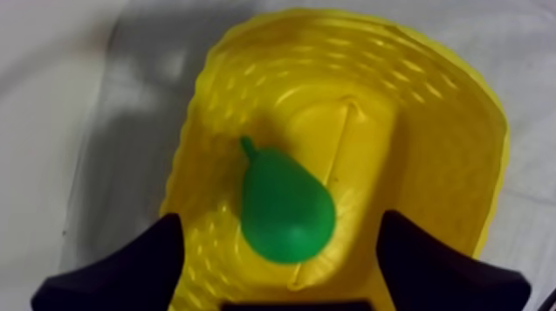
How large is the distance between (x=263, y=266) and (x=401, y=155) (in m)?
0.16

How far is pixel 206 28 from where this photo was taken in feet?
0.99

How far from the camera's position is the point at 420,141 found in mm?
261

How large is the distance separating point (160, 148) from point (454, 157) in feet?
0.82

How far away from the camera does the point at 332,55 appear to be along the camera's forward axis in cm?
23.9

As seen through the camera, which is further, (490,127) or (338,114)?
(338,114)

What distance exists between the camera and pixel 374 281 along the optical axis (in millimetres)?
281

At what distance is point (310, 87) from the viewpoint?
0.29 m

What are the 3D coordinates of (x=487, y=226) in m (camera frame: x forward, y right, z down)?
(0.171, 0.126, 0.042)

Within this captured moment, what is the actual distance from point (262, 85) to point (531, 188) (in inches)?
11.46

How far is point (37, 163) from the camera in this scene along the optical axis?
0.827 feet

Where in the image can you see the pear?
(285, 207)

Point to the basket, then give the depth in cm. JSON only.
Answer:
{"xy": [433, 120], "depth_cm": 24.1}

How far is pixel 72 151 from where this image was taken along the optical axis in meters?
0.30

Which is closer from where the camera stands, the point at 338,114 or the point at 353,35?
the point at 353,35

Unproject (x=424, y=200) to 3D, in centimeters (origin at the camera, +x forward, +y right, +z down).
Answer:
(24.1, 11.3, 3.5)

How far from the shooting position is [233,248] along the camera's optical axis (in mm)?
283

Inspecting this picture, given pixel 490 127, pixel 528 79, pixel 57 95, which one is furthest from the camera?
pixel 528 79
